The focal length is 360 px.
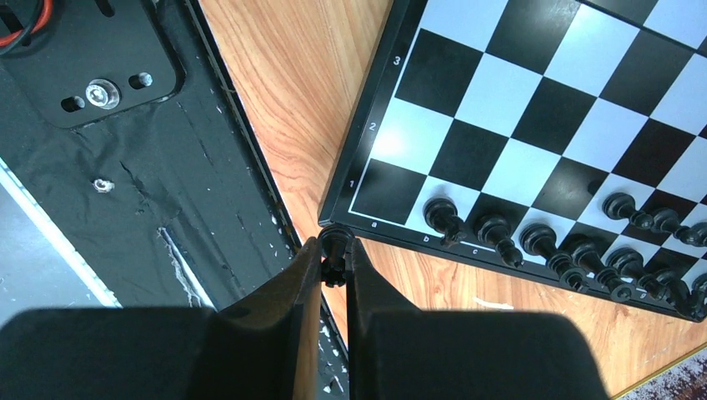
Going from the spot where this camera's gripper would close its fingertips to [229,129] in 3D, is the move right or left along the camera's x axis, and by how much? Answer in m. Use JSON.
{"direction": "left", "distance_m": 0.057}

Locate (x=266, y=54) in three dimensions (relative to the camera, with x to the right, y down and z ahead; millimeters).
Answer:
(-40, -68, 171)

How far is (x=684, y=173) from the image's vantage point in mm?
194

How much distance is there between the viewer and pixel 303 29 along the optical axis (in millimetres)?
167

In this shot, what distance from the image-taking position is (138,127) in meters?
0.18

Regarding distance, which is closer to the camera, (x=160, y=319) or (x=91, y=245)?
(x=160, y=319)

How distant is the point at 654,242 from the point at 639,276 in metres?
0.03

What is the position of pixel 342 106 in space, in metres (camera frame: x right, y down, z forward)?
(-0.004, -0.047, 0.184)

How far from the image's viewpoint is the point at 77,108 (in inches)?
6.82

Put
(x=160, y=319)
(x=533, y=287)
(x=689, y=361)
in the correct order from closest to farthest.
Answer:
(x=160, y=319), (x=533, y=287), (x=689, y=361)

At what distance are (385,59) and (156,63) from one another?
10.4cm

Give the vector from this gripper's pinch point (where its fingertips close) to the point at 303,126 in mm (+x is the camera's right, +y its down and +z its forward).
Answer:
(-19, -57, 38)

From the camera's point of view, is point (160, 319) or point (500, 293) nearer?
point (160, 319)

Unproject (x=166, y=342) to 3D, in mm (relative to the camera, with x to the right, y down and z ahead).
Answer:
(-16, 13, 32)

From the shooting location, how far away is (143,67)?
0.16 m

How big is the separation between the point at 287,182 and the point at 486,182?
0.11 metres

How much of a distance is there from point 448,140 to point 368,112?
0.140ft

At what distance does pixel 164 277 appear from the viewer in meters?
0.22

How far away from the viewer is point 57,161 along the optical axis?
18.3cm

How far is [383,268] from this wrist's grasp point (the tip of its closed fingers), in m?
0.09

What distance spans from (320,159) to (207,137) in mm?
60

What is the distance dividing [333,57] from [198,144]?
0.274 ft

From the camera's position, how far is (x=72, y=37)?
15.6cm

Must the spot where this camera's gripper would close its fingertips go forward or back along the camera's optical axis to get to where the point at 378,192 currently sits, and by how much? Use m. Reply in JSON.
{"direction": "forward", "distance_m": 0.040}

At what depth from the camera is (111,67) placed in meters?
0.16

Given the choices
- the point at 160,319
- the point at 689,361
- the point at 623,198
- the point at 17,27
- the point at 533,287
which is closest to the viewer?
the point at 160,319
